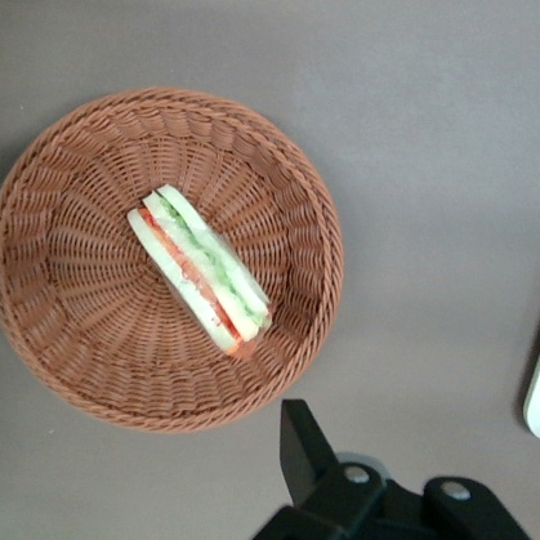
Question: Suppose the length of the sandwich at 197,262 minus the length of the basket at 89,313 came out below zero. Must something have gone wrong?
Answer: no

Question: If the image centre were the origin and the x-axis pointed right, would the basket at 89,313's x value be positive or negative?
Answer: negative

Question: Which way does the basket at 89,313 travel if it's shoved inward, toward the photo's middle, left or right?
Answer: right

